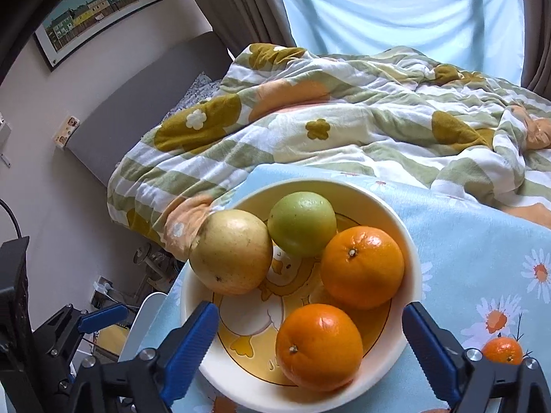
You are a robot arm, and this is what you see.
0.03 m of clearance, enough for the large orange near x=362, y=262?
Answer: No
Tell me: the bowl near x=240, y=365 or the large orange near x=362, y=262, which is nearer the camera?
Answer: The large orange
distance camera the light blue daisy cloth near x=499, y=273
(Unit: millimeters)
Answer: ~156 mm
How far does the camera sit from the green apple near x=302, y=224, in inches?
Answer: ~6.9 in
